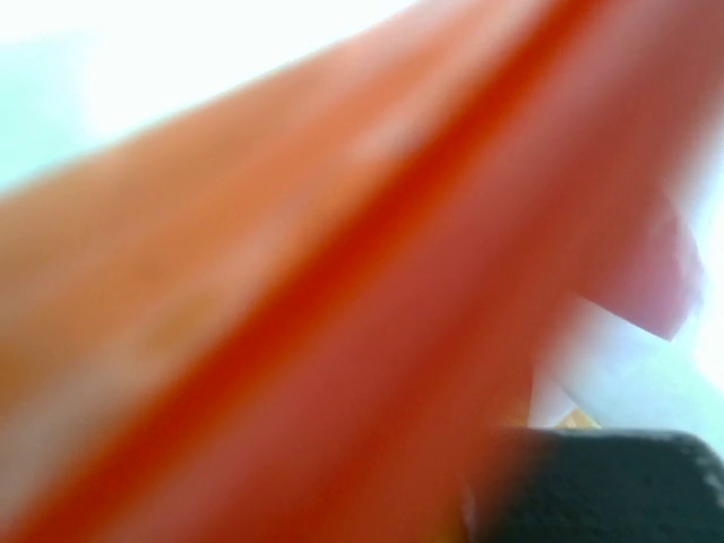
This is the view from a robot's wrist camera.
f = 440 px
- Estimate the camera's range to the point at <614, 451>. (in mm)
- I'd estimate 33mm.
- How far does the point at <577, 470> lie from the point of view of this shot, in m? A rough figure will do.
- 0.03m.
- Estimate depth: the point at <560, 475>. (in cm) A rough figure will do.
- About 3cm.
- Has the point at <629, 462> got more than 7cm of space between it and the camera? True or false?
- false
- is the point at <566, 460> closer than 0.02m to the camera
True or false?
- false
